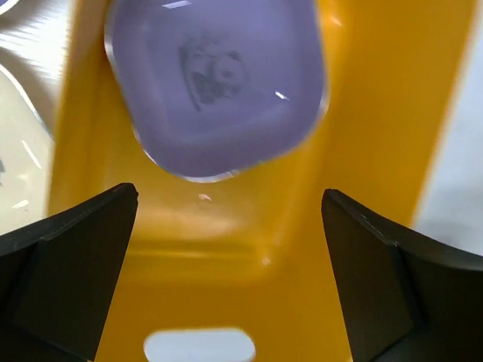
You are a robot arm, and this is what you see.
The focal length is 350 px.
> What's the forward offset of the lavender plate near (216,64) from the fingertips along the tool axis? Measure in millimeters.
133 millimeters forward.
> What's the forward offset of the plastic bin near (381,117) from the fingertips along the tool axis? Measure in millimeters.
97 millimeters forward.
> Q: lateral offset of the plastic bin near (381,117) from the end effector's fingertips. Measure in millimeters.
Just about 106 millimeters to the right.
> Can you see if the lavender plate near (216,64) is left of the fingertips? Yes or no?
yes
